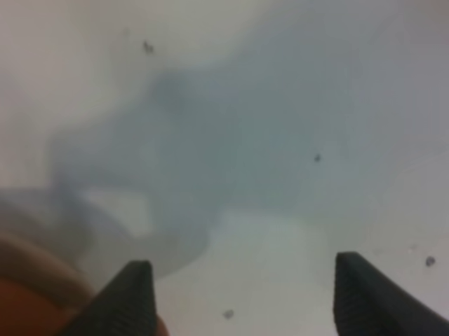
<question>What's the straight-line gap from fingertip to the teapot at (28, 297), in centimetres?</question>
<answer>8.2</answer>
